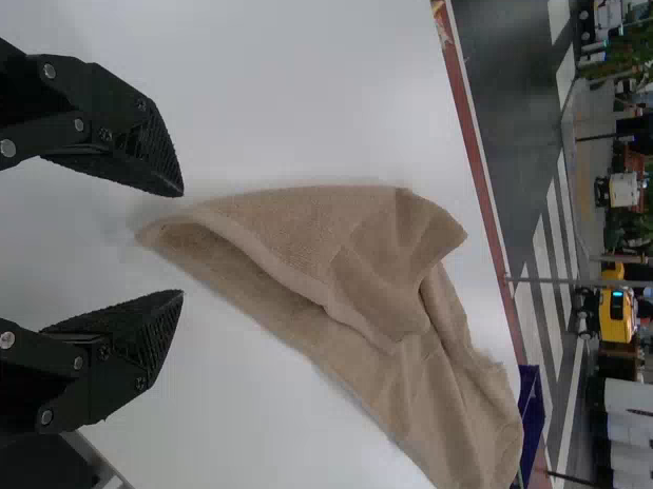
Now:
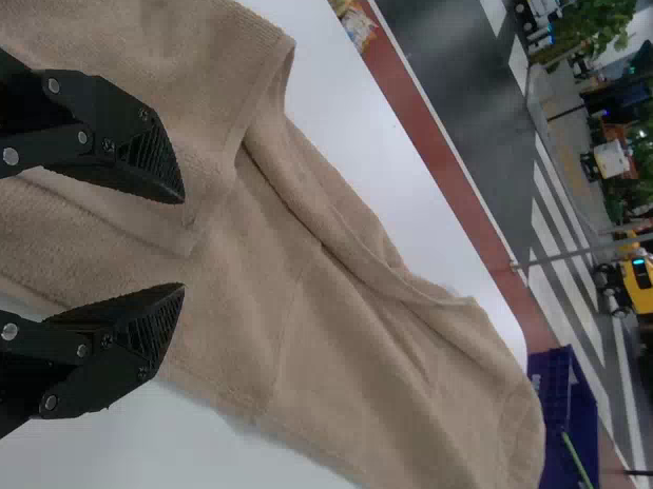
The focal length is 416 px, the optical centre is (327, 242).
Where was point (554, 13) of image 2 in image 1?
[616, 29]
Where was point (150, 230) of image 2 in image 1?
[382, 340]
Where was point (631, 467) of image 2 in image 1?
[553, 469]
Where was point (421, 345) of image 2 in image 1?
[468, 392]
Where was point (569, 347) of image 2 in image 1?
[537, 367]
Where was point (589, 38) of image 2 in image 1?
[641, 65]
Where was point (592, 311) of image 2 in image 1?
[562, 328]
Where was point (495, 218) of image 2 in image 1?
[502, 230]
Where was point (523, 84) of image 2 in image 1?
[564, 97]
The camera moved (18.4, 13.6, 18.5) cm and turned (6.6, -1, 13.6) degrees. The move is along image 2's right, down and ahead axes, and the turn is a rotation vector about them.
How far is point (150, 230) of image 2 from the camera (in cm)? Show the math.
Same point in image 1: (382, 340)
Lens distortion: small
Corrected for the turn = (382, 340) rotated by (-6.6, 1, -13.6) degrees = (419, 375)
Disparity in x = 419 - 150 = 269 px
Pixels from centre = 419 - 327 = 92 px
Depth = (focal length * move right - pixels from centre * move ahead) / disparity = (416 * 18.4 - 92 * 18.5) / 269 = (7654.4 - 1702) / 269 = 5952.4 / 269 = 22.1 cm
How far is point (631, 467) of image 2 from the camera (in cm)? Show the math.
Same point in image 1: (553, 469)
Lens distortion: small
Corrected for the turn = (553, 469) rotated by (-6.6, 1, -13.6) degrees = (635, 471)
Disparity in x = 635 - 631 = 4 px, too small to triangulate
Estimated depth: about 459.2 cm
